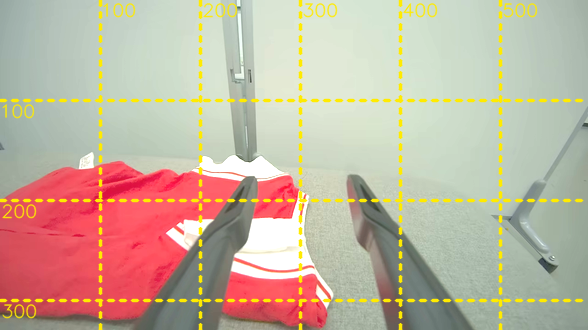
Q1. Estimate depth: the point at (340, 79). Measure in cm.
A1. Looks like 59.1 cm.

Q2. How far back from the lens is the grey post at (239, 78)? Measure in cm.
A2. I'd say 59.4 cm.

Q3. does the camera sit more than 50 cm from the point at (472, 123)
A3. Yes

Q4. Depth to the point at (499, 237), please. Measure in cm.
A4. 30.3 cm, roughly.

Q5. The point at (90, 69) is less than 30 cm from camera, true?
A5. No

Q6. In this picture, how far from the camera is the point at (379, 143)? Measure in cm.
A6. Estimated at 67.4 cm.

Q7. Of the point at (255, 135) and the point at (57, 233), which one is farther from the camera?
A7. The point at (255, 135) is more distant.

